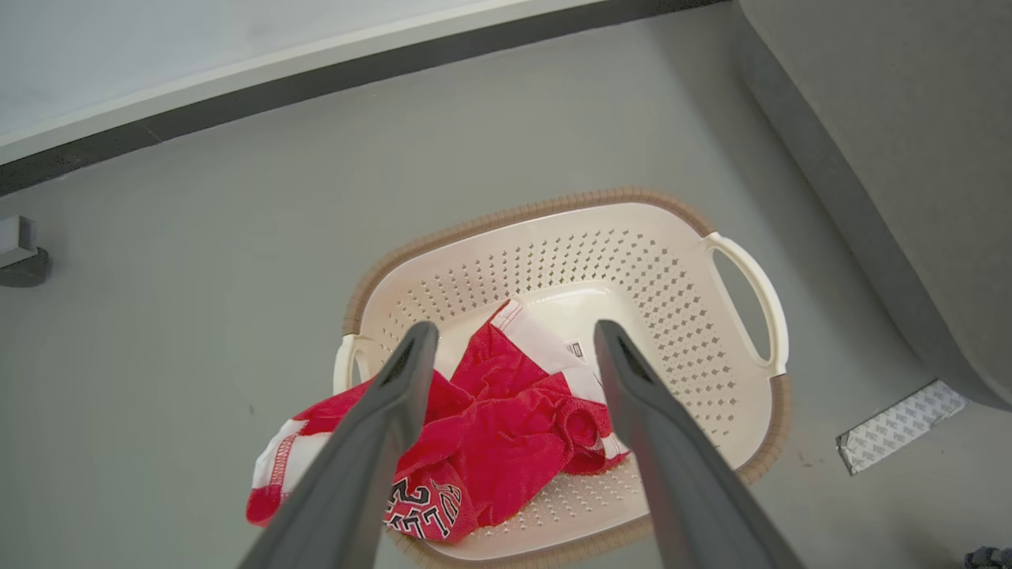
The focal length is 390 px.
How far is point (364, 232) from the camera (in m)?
0.462
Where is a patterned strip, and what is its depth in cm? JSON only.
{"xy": [901, 427], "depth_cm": 41.3}
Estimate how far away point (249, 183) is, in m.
0.475
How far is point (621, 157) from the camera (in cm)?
50.3
